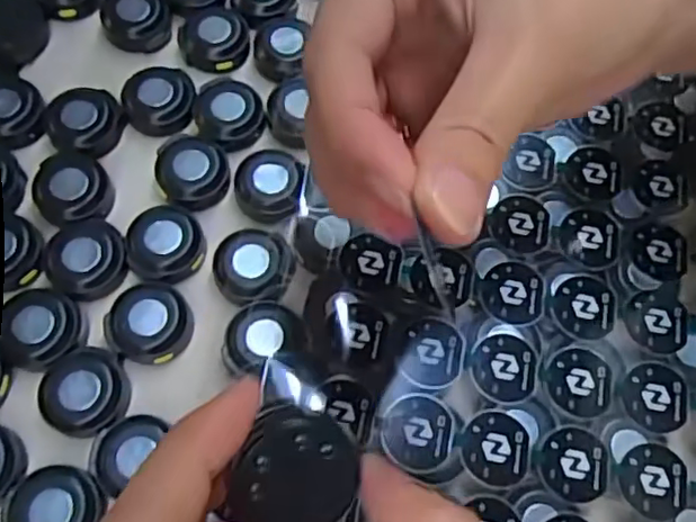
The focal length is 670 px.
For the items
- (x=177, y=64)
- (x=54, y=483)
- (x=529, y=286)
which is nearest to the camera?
(x=54, y=483)

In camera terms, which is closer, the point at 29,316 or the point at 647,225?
the point at 29,316

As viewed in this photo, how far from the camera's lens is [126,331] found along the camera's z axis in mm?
241

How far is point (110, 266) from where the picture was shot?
25.4 cm

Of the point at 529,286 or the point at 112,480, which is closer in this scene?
the point at 112,480

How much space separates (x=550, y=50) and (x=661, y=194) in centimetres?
15.2

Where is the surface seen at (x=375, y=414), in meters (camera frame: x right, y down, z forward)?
(0.010, 0.053, 0.233)

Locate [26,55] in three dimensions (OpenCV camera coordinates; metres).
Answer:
(-0.139, -0.089, 0.291)

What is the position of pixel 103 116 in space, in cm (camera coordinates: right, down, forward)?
(-10.0, -5.9, 27.5)

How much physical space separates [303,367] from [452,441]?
0.058 meters

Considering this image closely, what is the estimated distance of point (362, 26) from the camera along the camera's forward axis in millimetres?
156

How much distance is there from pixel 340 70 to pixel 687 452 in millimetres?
194

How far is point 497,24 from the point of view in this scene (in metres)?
0.154

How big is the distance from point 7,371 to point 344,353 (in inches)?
4.74

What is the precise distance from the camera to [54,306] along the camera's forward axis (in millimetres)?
246

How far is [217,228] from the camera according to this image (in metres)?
0.270

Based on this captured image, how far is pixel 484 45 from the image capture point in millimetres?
153

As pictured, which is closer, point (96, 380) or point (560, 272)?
point (96, 380)

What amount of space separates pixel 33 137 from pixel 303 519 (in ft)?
0.671

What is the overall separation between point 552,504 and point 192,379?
133mm

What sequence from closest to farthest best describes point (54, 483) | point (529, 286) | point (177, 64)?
point (54, 483), point (529, 286), point (177, 64)

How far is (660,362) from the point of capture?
246 millimetres

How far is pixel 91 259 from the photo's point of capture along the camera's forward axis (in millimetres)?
252
